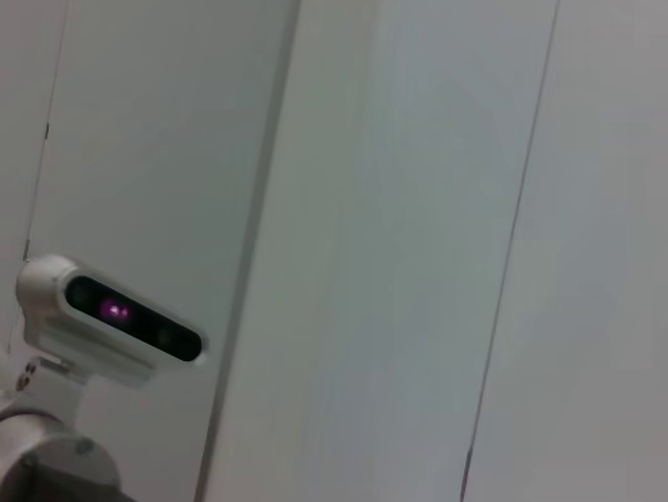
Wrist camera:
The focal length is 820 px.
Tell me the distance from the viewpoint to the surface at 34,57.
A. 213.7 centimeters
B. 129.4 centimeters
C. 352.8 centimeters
B

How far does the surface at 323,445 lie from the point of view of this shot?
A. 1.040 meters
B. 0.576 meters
A

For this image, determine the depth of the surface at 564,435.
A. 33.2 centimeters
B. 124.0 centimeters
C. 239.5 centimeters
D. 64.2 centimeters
D

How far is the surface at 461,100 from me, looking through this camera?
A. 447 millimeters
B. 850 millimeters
B

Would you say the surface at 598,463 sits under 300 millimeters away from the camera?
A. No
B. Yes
A

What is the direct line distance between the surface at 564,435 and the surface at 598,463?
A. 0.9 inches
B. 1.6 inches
B

